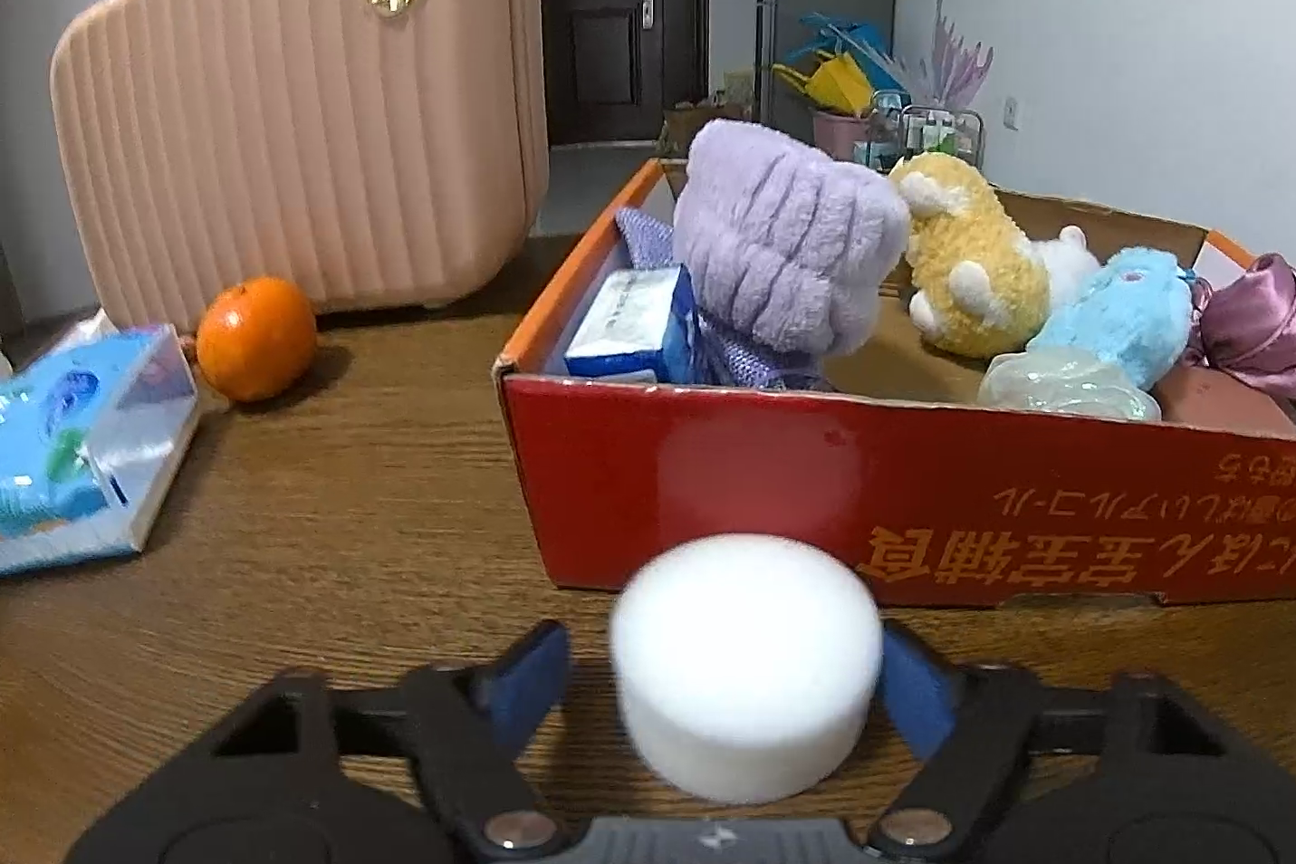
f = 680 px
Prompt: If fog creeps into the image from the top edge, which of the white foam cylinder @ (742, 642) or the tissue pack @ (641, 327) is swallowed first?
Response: the tissue pack

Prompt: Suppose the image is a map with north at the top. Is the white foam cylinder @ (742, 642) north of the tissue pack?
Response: no

